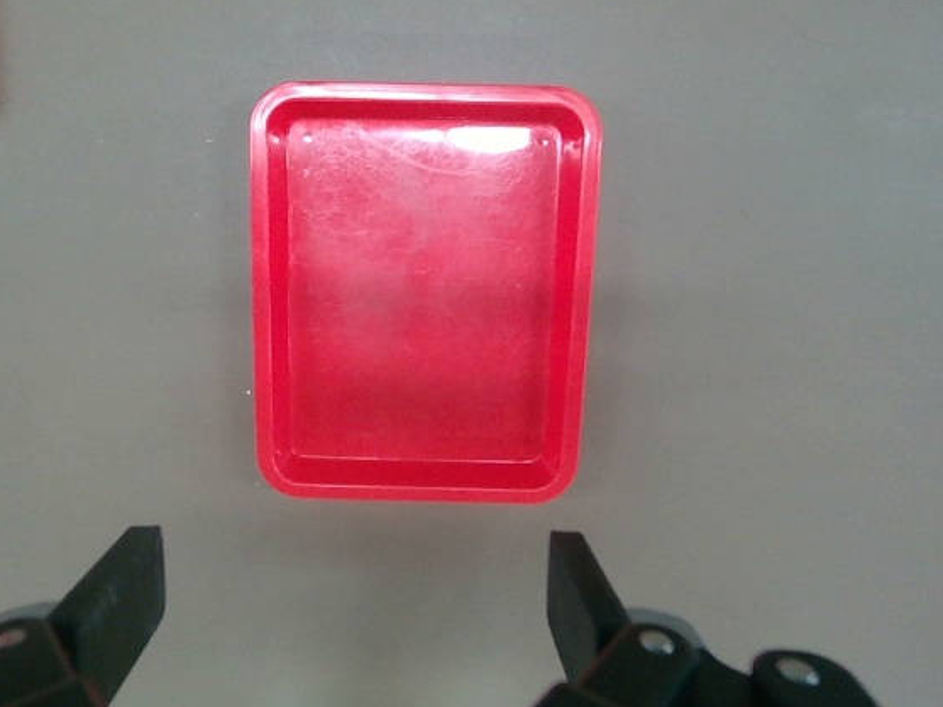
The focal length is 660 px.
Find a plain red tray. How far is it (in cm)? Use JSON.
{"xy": [425, 212], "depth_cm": 52.7}
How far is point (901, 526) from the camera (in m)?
0.570
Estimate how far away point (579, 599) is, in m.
0.120
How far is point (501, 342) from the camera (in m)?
0.546
